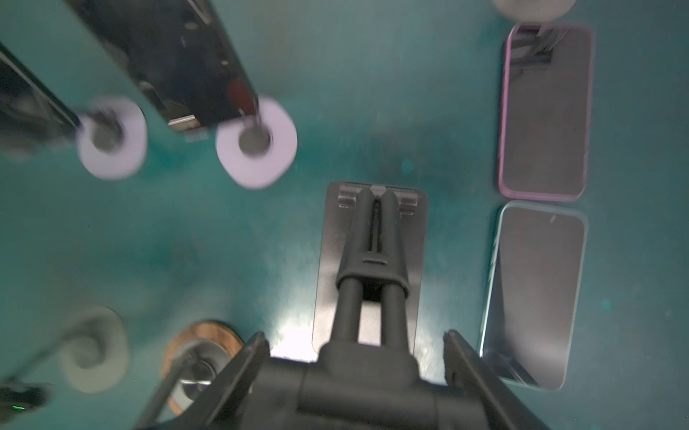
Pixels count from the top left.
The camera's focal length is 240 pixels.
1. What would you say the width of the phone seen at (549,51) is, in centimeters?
7.9
